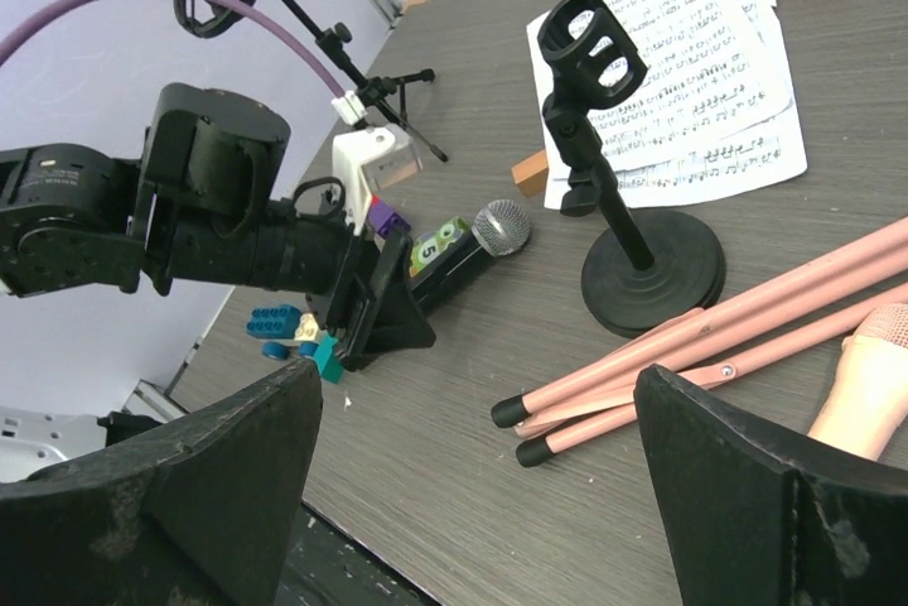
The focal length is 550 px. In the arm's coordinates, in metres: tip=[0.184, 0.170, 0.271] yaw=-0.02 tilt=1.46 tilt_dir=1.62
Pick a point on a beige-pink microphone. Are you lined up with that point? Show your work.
Beige-pink microphone: at (893, 360)
Spot straight below the gripper: (691, 531)
Gap right in the image ≈ 0.130 m
Gap up in the image ≈ 0.066 m
Image right, in the arm's axes = (cos(yaw), sin(yaw)) = (cos(-0.02), sin(-0.02)) = (1.000, -0.020)
Image up, in the arm's axes = (-sin(yaw), cos(yaw)) = (0.020, 1.000)
Move = gap right × image right + gap up × image up = 0.130 × (1.000, -0.020) + 0.066 × (0.020, 1.000) = (0.131, 0.063) m
New position = tip + move = (0.184, 0.170) + (0.131, 0.063) = (0.315, 0.233) m
Length of the move = √(0.131² + 0.063²) = 0.145 m
Lined up (within 0.02 m)? 0.145 ≥ 0.02, so no
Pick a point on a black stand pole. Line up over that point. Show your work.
Black stand pole: at (652, 277)
Spot straight below the gripper: (691, 531)
Gap right in the image ≈ 0.012 m (as if seen from straight overhead; perspective puts the point's pixel left of the landing spot)
Gap up in the image ≈ 0.176 m
Image right, in the arm's axes = (cos(yaw), sin(yaw)) = (cos(-0.02), sin(-0.02)) = (1.000, -0.020)
Image up, in the arm's axes = (-sin(yaw), cos(yaw)) = (0.020, 1.000)
Move = gap right × image right + gap up × image up = 0.012 × (1.000, -0.020) + 0.176 × (0.020, 1.000) = (0.016, 0.176) m
New position = tip + move = (0.184, 0.170) + (0.016, 0.176) = (0.200, 0.346) m
Length of the move = √(0.016² + 0.176²) = 0.177 m
Lined up before moving (within 0.02 m)? 0.177 ≥ 0.02, so no
